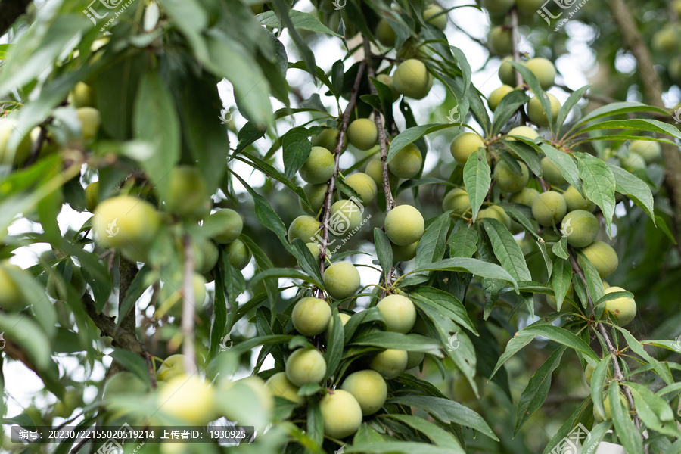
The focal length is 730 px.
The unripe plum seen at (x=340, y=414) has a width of 4 cm.
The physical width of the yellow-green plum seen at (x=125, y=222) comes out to 4 cm.
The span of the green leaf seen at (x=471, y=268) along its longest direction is 9 cm.
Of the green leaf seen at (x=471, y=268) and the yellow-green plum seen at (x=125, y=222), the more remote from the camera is the green leaf.
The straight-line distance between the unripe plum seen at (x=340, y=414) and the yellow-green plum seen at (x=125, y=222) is 24 cm.
